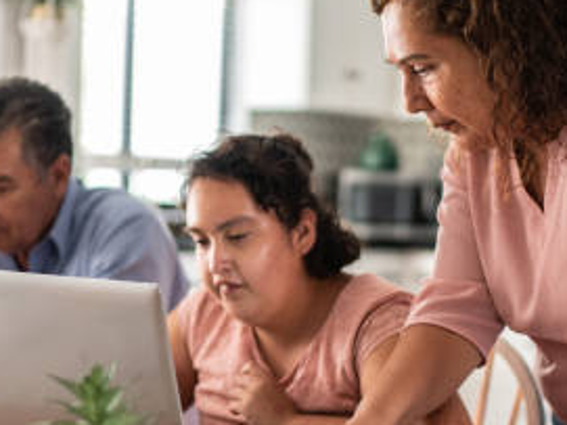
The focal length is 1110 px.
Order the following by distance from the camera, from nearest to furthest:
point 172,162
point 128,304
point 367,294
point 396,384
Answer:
point 128,304, point 396,384, point 367,294, point 172,162

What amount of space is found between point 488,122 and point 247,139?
58 cm

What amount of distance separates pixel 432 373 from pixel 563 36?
442 millimetres

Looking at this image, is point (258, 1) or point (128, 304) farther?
point (258, 1)

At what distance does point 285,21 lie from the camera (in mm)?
4944

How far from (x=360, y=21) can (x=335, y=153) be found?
2.13ft

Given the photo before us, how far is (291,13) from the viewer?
4922 mm

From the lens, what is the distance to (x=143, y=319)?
1142 millimetres

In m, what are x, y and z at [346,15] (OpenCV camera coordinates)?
(0.29, -0.89, 5.10)

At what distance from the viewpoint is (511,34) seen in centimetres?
123

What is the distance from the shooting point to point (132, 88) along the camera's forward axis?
4.57 meters

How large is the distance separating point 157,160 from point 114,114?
26 cm

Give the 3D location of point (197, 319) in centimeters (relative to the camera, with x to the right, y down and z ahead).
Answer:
(-14, 18, 186)

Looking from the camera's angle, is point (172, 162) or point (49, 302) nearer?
point (49, 302)

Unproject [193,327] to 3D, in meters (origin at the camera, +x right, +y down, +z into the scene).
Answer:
(-0.15, 0.19, 1.86)

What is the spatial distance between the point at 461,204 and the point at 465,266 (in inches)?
3.2

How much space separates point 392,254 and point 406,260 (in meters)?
0.08

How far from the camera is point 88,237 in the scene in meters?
2.19

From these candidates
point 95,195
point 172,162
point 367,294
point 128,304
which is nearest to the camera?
point 128,304

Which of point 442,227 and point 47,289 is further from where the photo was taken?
point 442,227

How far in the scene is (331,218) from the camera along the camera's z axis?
1.82m

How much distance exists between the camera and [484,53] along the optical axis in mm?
1242

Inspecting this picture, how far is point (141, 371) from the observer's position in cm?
116
